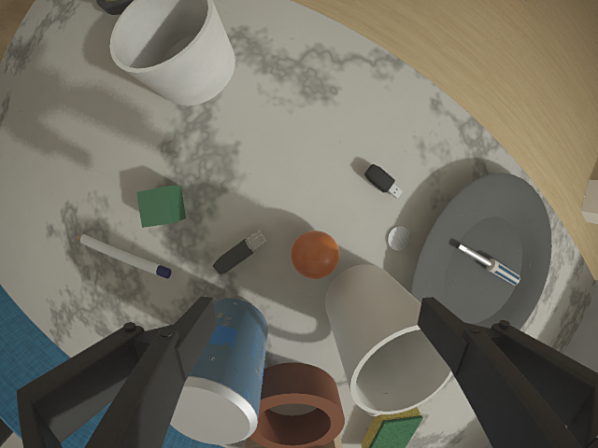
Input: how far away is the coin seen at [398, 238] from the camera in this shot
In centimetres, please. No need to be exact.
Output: 24
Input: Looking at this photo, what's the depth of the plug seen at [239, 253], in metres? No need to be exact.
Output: 0.22
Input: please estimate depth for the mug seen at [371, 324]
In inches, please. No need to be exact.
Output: 6
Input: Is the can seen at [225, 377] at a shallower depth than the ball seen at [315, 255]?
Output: Yes
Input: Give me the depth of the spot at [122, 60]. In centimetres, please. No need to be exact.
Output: 13
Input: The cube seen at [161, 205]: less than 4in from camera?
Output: No
